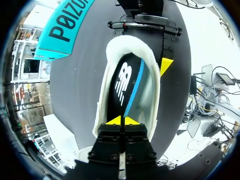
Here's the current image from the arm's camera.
In this picture, how far from the camera is point (102,100)? Tell me briefly. Answer: Roughly 4.3in from the viewpoint.
How far back from the lens is point (127,141)? Tell me briefly. Answer: Roughly 2.5in.
How much distance separates the camera from point (159,138)? Tell me briefly. Answer: Maybe 6.4in.
Distance between point (89,68) and point (81,107) please
Tell me briefly. Answer: Somewhere around 5.4in.
How far from the camera would you say point (172,103) is? Tell me briefly. Answer: Estimated at 5.9in.
Please report the distance between the lens and point (89,68). Answer in a sentence. Answer: It's 8.7in away.
Please report the distance between the lens and point (102,77). Tell me briefly. Answer: About 8.1in from the camera.
Give me the range from the camera to point (81,107). Tell me briefly. Answer: 9.8in or so.
